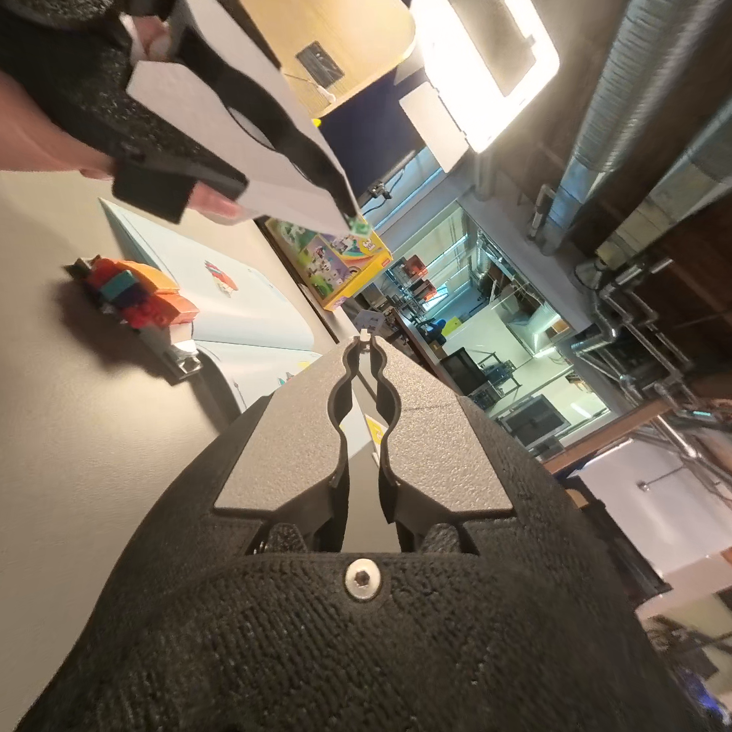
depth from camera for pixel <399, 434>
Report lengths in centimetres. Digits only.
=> 8.3
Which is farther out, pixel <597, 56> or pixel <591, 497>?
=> pixel <597, 56>
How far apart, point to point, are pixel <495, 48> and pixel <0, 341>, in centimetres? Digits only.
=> 61.1
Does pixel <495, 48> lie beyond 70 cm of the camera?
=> No.
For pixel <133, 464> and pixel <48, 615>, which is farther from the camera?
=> pixel <133, 464>
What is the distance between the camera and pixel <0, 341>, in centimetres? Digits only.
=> 11.4
